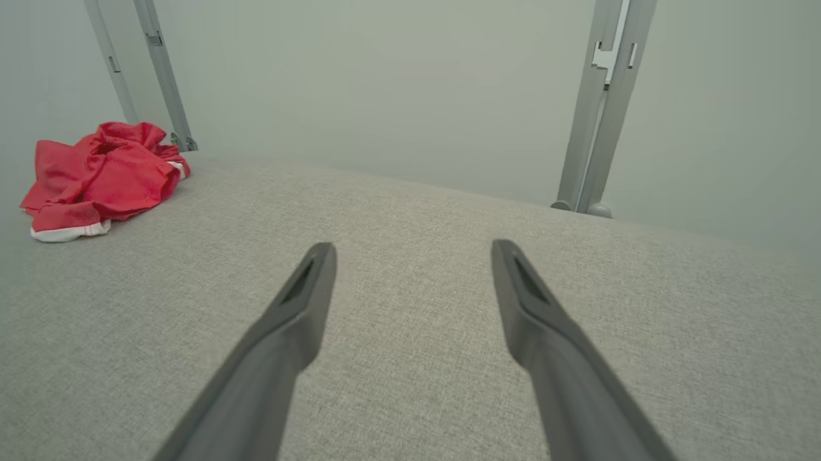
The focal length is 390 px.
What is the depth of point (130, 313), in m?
0.28
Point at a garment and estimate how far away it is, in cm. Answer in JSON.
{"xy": [107, 175], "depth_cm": 42.7}
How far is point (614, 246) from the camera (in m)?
0.35
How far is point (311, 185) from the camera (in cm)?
46.7
